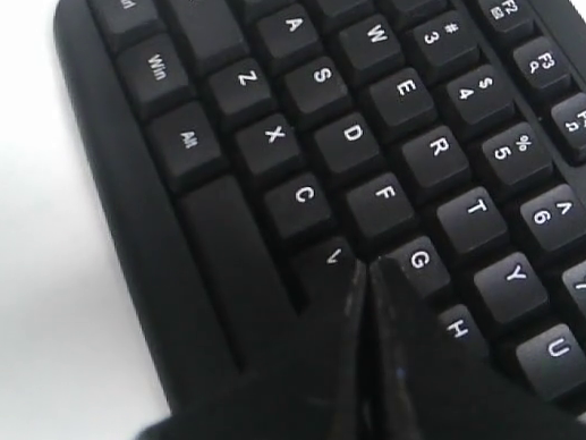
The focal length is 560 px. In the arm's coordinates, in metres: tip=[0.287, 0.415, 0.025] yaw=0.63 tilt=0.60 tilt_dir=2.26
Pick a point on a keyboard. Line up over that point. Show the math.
Keyboard: pixel (306, 98)
Going straight down, the gripper lands at: (367, 327)
Offset right in the picture ~ -0.017 m
Offset up in the picture ~ 0.060 m
Picture right, in the arm's axes = (cos(yaw), sin(yaw)) = (cos(0.63), sin(0.63)) = (0.808, 0.589)
Picture up, in the arm's axes = (-sin(yaw), cos(yaw)) = (-0.589, 0.808)
Move = offset right * picture right + offset up * picture up = -0.017 * (0.808, 0.589) + 0.060 * (-0.589, 0.808) = (-0.049, 0.038) m
New position = tip + move = (0.287, 0.415) + (-0.049, 0.038) = (0.238, 0.453) m
Distance to move = sqrt((-0.049)**2 + 0.038**2) = 0.062 m
Lined up before moving (within 0.02 m)? 0.062 >= 0.02, so no
